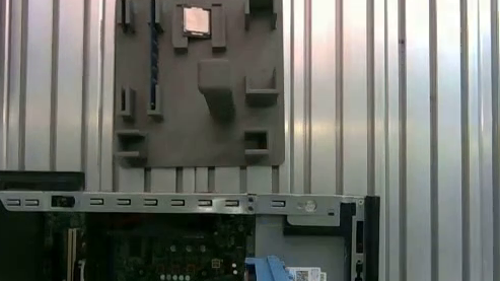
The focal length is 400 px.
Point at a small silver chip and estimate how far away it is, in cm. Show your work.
Pixel: (195, 16)
Edges: (196, 7), (196, 37)
Apparent size = 37 - 7 = 30 px
True size ≈ 3.7 cm
Depth = focal length · true size / apparent size = 400 · 3.7 / 30 = 49.3 cm
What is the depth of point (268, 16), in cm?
49.8
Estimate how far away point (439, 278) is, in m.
0.50
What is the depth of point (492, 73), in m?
0.51
